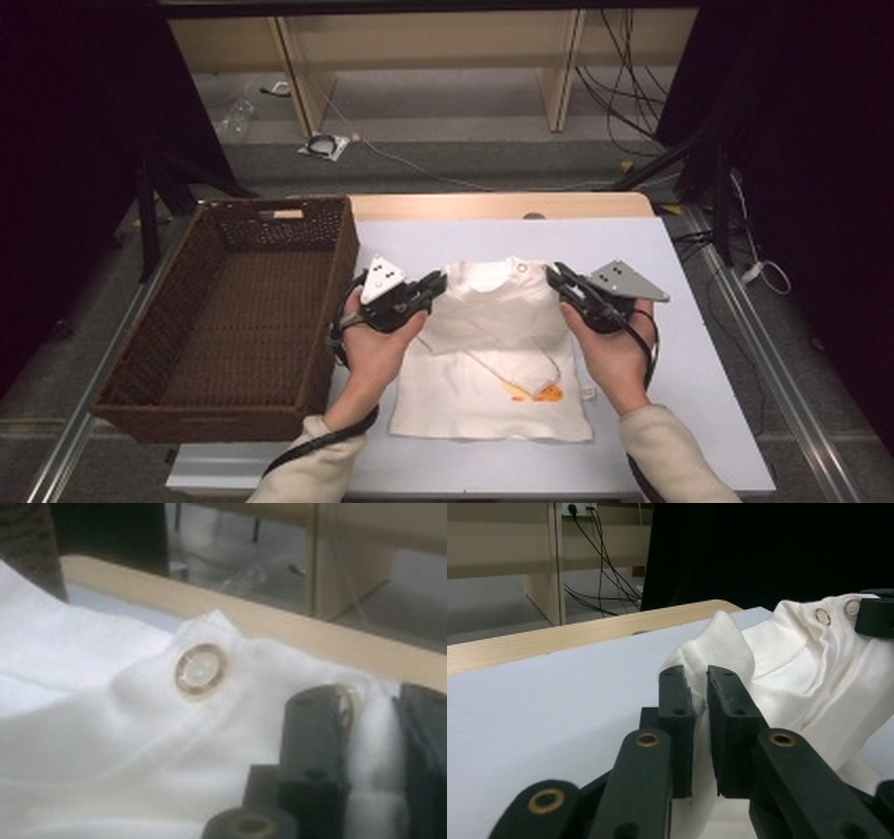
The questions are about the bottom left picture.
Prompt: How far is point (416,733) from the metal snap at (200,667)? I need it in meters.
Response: Approx. 0.065m.

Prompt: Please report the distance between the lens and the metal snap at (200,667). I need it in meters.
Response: Approx. 0.141m.

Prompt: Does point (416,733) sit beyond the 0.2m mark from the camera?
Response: No.

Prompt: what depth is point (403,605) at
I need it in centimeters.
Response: Approx. 208.6cm.

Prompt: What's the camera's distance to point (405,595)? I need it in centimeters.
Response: Approx. 216.5cm.

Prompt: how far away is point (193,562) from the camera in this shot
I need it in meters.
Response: Approx. 2.495m.

